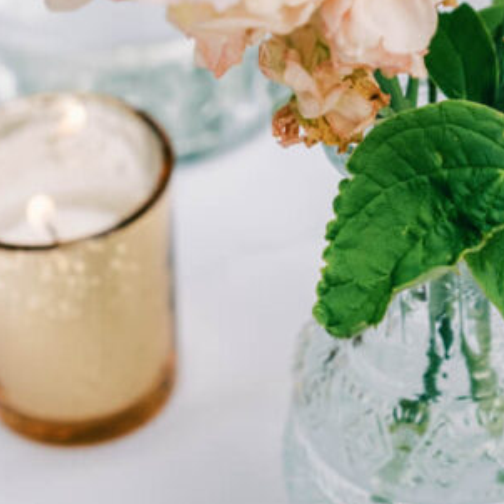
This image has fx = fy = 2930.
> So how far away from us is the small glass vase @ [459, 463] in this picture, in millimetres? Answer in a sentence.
I'd say 612 millimeters.
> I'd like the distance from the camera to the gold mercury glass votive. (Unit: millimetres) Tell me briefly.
661 millimeters from the camera.
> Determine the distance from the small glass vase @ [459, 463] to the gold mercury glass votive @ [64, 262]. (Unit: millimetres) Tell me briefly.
approx 108 millimeters
